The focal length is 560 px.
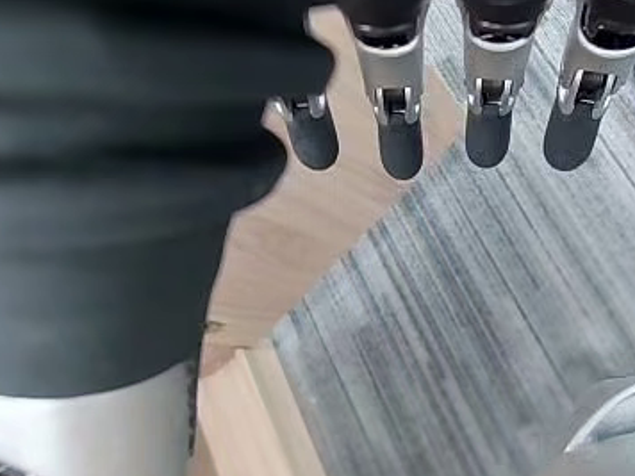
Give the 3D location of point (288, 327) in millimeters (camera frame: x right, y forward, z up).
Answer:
(-41, 803, -128)

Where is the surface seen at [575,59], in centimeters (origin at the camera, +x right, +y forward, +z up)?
(6.2, 13.4, 4.3)

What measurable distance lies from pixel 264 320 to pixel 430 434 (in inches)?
10.25

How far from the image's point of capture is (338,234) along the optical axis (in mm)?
700

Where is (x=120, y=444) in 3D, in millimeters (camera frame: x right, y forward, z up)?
(-22, 65, -24)

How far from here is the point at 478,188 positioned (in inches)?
27.46

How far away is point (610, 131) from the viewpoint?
0.629 metres

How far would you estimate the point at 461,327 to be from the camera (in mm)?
668

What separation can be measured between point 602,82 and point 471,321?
0.556 meters

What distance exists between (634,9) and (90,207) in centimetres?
10.7

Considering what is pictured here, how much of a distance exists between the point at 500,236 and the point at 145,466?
64.8 centimetres

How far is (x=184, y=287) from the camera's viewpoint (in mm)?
63

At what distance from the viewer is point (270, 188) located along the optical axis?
69mm

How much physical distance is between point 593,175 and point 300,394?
1.530 ft

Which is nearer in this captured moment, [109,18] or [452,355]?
[109,18]

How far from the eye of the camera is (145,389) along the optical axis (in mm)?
64

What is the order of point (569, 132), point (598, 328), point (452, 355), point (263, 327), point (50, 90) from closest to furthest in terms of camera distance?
point (50, 90)
point (569, 132)
point (598, 328)
point (452, 355)
point (263, 327)

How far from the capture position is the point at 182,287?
6.2cm

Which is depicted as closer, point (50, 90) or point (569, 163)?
point (50, 90)

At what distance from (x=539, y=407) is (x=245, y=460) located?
37.2cm

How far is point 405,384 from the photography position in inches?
27.17

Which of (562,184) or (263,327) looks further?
(263,327)

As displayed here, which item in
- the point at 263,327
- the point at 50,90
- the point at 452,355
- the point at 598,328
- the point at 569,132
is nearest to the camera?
the point at 50,90
